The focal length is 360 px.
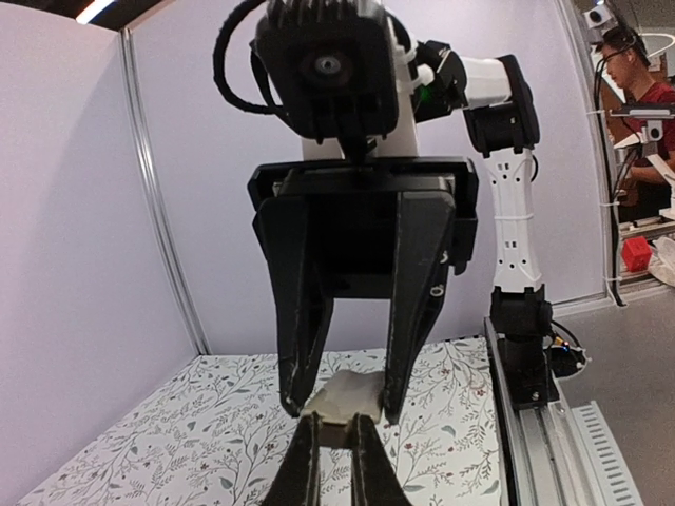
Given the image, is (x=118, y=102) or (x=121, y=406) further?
(x=118, y=102)

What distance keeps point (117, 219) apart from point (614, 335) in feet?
3.46

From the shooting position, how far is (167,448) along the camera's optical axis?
497 mm

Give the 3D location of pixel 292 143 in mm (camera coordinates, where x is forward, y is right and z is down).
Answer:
(741, -89, -221)

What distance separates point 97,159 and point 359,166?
810 millimetres

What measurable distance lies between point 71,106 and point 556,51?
1.04 meters

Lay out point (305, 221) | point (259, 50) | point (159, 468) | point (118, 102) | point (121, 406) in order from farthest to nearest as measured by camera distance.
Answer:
point (118, 102) > point (121, 406) > point (159, 468) > point (305, 221) > point (259, 50)

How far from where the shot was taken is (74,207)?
63.1cm

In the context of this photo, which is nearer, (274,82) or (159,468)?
(274,82)

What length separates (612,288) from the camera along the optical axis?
596mm

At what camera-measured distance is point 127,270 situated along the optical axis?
0.75 metres

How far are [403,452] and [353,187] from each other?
40.2 cm

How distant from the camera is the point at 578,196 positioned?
1.957 ft

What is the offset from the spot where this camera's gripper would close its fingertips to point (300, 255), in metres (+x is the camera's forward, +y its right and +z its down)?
(0.033, -0.012, -0.049)

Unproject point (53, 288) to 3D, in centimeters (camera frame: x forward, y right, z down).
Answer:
(55.4, -55.0, 7.9)

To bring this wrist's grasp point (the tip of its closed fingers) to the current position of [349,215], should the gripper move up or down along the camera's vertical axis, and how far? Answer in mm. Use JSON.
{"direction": "up", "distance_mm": 65}

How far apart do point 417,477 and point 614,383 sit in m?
0.31

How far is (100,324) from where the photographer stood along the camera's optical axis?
25.58 inches

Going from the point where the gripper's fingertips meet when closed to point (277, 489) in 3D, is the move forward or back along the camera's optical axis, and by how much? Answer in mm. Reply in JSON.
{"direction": "back", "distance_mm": 35}

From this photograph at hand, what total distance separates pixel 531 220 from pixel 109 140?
90.3 cm

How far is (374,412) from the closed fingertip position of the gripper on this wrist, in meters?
0.01

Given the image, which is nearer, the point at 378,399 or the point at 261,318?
the point at 378,399

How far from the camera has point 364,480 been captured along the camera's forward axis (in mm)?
63

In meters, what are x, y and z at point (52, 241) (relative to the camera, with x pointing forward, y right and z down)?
(0.568, -0.564, -0.012)

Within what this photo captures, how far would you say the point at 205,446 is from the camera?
49.6cm

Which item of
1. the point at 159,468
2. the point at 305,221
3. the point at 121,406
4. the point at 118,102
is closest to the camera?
the point at 305,221

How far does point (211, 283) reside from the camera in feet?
2.91
